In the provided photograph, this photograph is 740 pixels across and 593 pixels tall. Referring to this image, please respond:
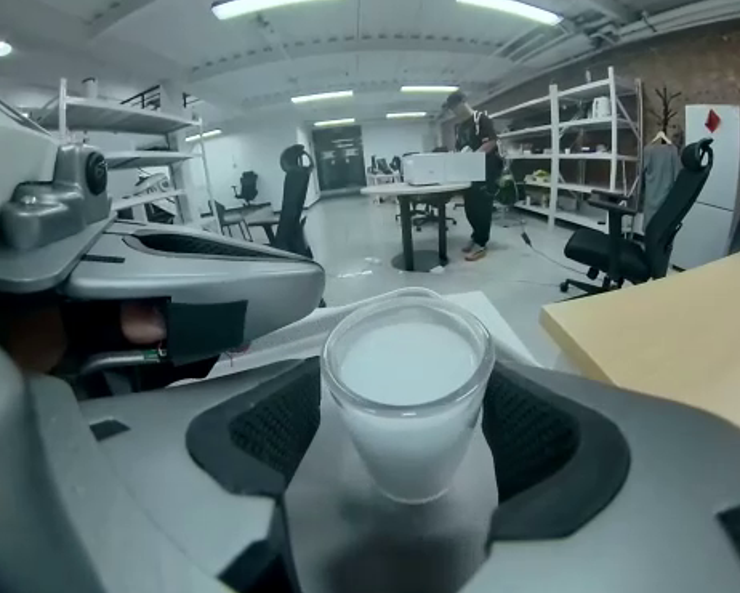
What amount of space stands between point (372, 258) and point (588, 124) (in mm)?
3114

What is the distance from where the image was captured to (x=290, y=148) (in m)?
1.182

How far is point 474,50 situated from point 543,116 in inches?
61.86

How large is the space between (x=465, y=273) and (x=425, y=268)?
0.370 metres

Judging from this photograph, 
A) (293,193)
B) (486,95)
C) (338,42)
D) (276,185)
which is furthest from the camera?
(276,185)

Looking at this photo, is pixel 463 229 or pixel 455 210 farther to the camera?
pixel 455 210

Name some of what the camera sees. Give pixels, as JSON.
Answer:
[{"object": "cup", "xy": [409, 363]}]

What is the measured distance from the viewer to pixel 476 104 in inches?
171.17

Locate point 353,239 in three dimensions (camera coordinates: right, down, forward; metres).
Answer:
(-0.237, -0.767, 3.231)

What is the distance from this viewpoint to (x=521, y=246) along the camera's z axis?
2296 millimetres

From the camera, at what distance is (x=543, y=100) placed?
83.24 inches

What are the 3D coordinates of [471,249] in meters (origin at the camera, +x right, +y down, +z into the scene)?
(1.027, -0.456, 2.270)

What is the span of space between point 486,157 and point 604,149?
190.3 centimetres

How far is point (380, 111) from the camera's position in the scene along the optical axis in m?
4.452

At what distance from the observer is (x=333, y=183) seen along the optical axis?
5.477 metres

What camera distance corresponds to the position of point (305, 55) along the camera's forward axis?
2.349m

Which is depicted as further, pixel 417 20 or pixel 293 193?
pixel 417 20

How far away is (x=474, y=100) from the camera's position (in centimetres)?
431.0
